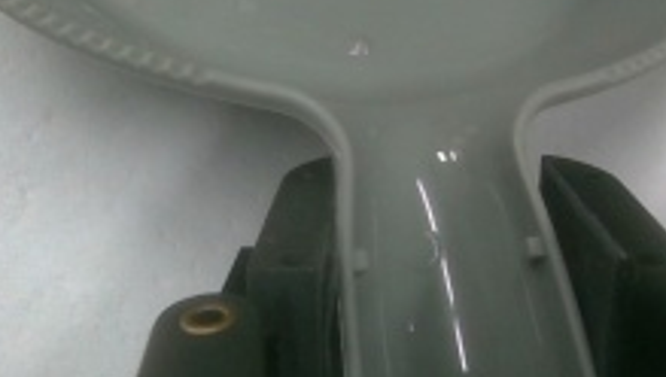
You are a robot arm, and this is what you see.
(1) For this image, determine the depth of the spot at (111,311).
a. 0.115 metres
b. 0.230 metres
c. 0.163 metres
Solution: a.
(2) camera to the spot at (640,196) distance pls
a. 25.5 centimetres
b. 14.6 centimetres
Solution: b.
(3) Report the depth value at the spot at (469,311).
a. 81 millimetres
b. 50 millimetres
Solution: a.
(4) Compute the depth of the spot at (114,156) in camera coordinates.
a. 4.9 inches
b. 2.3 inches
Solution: a.
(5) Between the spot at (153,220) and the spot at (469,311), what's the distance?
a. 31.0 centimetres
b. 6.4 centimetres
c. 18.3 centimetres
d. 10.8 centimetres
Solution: b.
